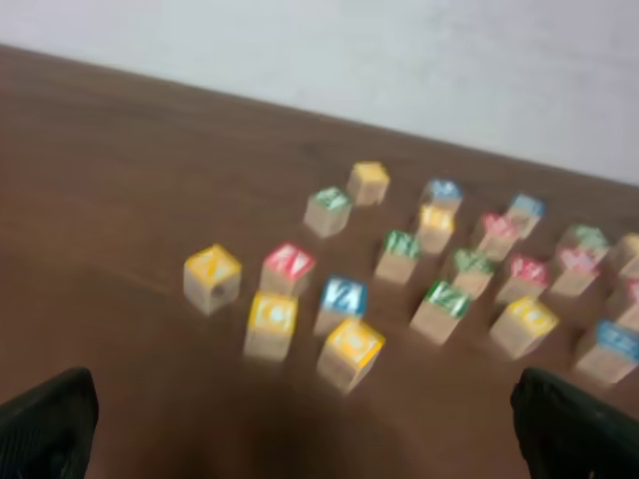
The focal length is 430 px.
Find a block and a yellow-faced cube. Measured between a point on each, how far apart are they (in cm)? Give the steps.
Block: pixel (211, 268), depth ≈ 30.8 cm
Yellow-faced cube: pixel (368, 185), depth ≈ 43.3 cm
Offset across the image ≈ 15.0 cm
Depth offset = 43.3 − 30.8 = 12.5 cm
Straight-line distance = √(offset across the image² + depth offset²) = √(15.0² + 12.5²) = 19.5 cm
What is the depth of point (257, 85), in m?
0.582
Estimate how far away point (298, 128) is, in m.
0.551
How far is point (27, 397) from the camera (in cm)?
7.7
